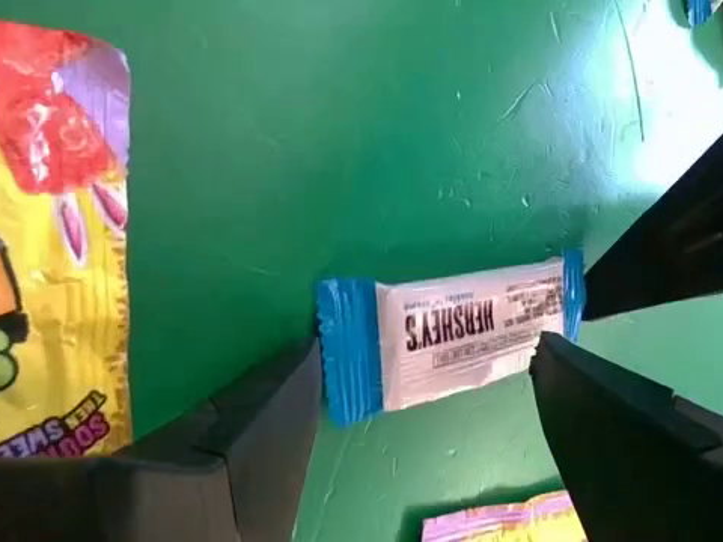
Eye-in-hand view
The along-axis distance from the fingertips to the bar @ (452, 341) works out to 1.6 centimeters.
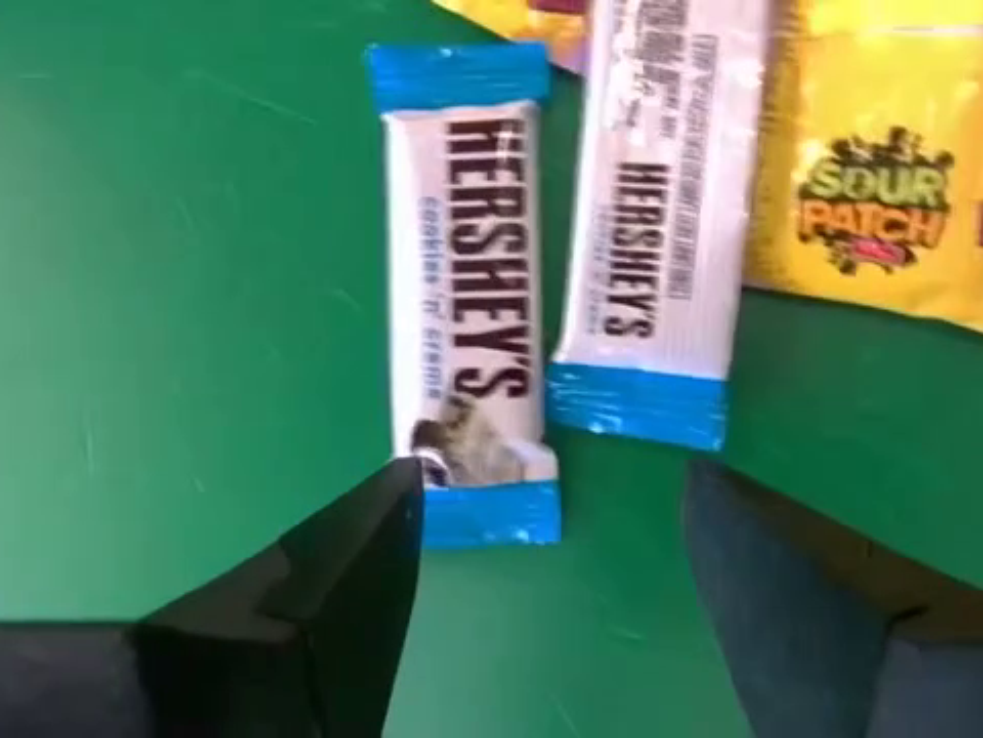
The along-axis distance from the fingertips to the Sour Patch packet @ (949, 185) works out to 2.2 centimeters.
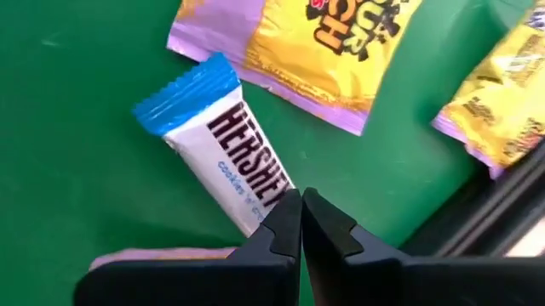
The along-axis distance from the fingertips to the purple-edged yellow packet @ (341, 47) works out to 0.8 centimeters.
